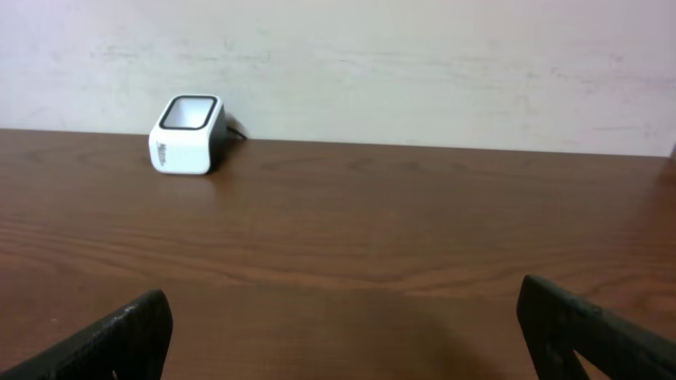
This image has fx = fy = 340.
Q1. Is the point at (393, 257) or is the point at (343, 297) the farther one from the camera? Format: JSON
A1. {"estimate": "point at (393, 257)"}

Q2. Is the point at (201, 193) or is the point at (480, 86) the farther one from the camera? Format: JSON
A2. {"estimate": "point at (480, 86)"}

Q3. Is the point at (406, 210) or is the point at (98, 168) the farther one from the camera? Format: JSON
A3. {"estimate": "point at (98, 168)"}

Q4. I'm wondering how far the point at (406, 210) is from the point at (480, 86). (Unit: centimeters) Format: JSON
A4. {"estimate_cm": 26}

